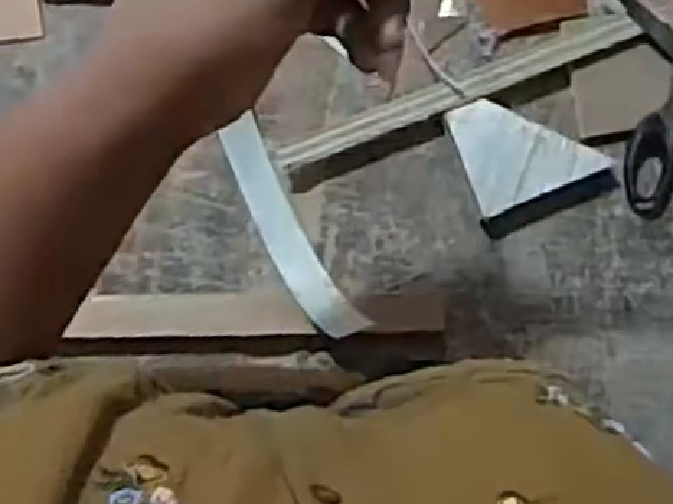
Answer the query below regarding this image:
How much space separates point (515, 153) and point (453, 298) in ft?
0.28

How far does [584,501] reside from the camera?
0.32 m

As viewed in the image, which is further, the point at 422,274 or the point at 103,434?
the point at 422,274

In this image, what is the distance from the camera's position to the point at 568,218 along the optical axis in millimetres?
542

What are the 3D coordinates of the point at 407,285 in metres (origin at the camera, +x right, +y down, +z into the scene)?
(0.039, 0.018, 0.536)

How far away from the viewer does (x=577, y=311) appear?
54.1cm

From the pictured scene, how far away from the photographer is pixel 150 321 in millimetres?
517

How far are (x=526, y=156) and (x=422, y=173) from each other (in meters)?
0.06

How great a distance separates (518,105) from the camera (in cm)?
54.0

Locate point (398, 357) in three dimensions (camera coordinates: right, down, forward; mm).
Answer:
(34, 57, 534)

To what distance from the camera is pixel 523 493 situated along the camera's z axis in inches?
12.38

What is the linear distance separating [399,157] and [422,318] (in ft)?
0.29

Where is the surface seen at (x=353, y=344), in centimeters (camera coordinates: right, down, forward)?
(1.0, 5.0, 53.3)

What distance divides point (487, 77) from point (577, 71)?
58 millimetres

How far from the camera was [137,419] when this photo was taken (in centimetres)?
32.6

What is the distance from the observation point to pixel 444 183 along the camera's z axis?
538 mm

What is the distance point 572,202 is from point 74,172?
1.052 feet

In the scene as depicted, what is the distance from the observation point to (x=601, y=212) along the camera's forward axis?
0.54 m

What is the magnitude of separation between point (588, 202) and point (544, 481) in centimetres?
25.3
